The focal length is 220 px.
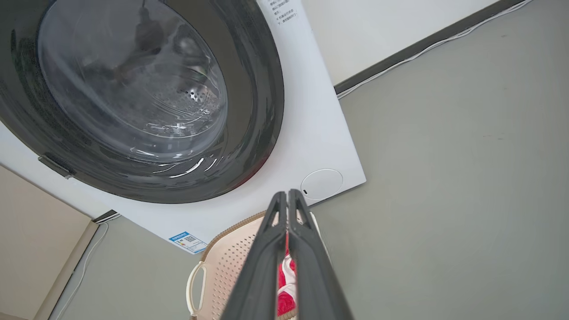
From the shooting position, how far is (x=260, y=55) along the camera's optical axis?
34.7cm

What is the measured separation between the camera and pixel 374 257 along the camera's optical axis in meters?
0.535

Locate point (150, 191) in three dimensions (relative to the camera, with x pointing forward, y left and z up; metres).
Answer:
(0.530, 0.329, -0.035)

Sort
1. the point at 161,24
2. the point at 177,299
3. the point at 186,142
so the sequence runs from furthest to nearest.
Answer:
the point at 177,299, the point at 186,142, the point at 161,24

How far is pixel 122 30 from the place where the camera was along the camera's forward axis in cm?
36.0

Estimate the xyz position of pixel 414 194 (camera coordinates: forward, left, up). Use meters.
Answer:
(0.600, -0.359, -0.047)

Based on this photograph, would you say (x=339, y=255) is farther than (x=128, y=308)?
No

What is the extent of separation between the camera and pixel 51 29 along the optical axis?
0.324m

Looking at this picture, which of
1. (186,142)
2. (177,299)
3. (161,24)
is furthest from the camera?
(177,299)

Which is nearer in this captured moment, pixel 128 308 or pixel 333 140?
pixel 333 140

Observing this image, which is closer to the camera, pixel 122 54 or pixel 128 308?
pixel 122 54

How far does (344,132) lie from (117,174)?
0.547m

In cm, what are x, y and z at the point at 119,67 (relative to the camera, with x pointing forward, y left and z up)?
(40.7, 31.6, 20.9)

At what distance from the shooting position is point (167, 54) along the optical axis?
1.306ft

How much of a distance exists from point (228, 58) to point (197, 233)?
562 millimetres

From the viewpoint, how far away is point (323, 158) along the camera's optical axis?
576 mm

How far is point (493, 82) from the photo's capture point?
73.3 cm

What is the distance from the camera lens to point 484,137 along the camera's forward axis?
616 millimetres

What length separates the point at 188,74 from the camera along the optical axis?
1.402 feet

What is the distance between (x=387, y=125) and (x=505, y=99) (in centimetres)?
35.6

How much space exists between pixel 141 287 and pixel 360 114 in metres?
1.149

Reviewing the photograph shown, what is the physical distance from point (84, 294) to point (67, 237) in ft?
1.768

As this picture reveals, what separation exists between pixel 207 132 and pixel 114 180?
256mm
